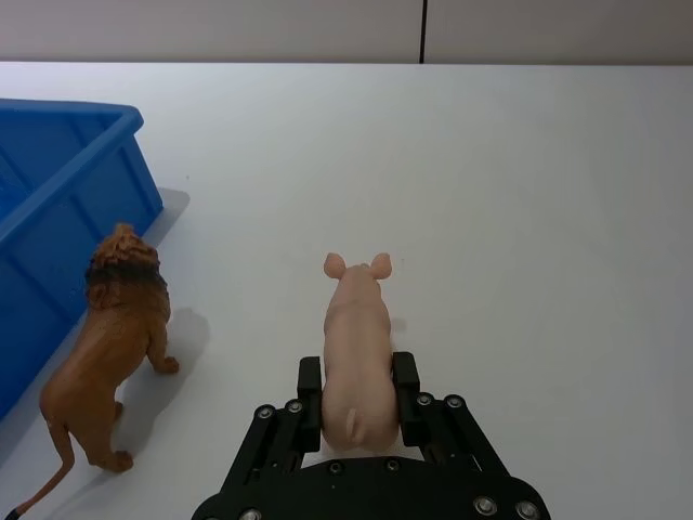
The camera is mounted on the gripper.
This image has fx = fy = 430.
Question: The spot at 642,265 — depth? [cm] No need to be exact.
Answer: That's 24 centimetres.

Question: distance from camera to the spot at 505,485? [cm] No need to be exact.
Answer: About 10 centimetres.

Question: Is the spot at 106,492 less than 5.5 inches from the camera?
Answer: no

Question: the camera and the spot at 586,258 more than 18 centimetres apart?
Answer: yes

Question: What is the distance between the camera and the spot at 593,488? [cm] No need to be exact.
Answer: Roughly 17 centimetres.

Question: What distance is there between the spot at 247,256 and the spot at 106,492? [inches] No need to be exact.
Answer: Approximately 6 inches.

